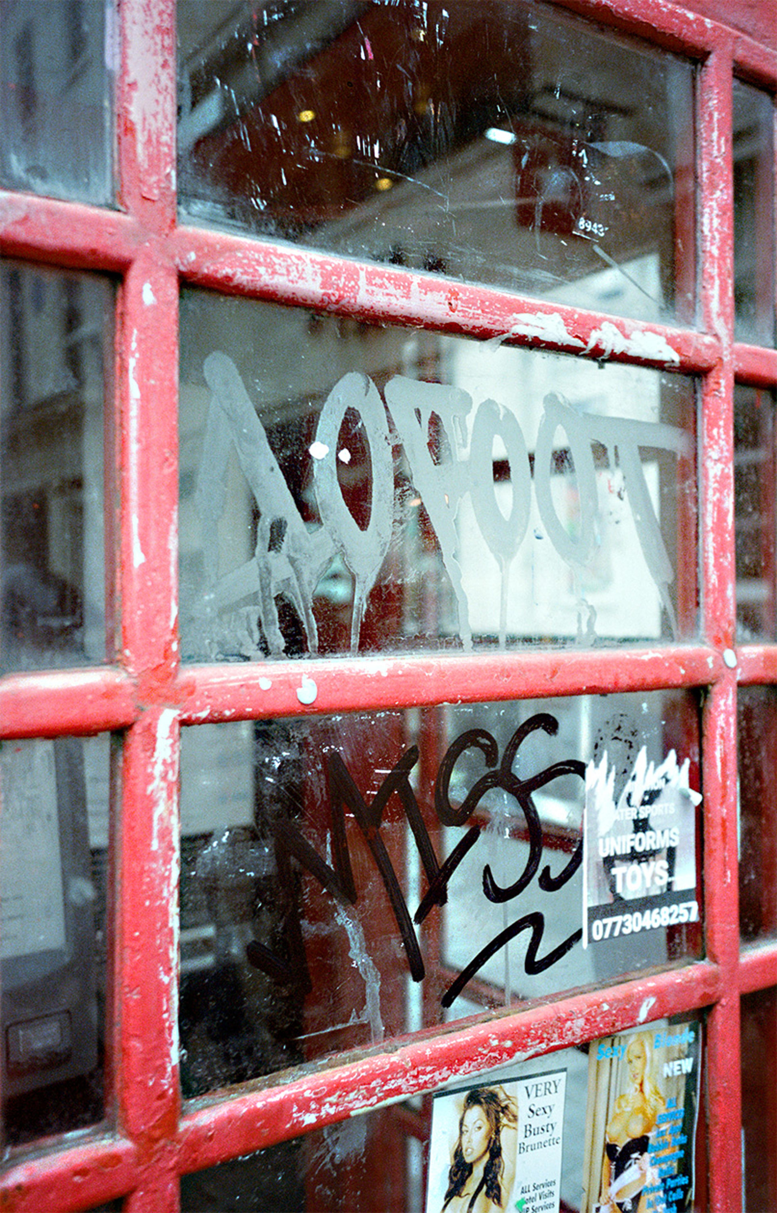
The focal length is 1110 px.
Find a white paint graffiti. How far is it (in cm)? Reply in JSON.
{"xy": [428, 479], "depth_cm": 66.6}
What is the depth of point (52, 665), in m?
0.555
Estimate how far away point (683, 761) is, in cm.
76.9
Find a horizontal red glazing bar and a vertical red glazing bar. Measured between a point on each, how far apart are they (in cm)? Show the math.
Horizontal red glazing bar: pixel (426, 300), depth ≈ 64.9 cm
Vertical red glazing bar: pixel (148, 937), depth ≈ 55.6 cm
Offset in the image plane ≈ 37.4 cm
Depth offset = 64.9 - 55.6 = 9.3 cm
Straight-line distance = sqrt(offset in the image plane^2 + depth offset^2) = sqrt(37.4^2 + 9.3^2) = 38.5 cm
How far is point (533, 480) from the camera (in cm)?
70.4
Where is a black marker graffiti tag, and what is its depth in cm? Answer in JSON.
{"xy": [426, 853], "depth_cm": 66.2}
